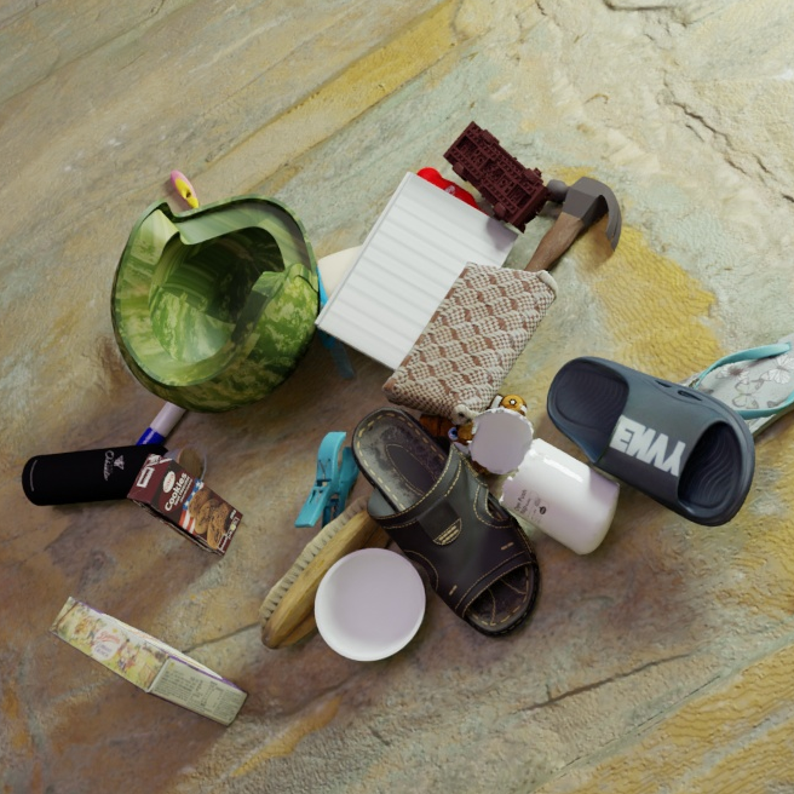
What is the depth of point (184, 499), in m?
1.157
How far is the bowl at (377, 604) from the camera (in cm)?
109.4
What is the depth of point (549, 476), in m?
1.014
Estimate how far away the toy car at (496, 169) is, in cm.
127.8
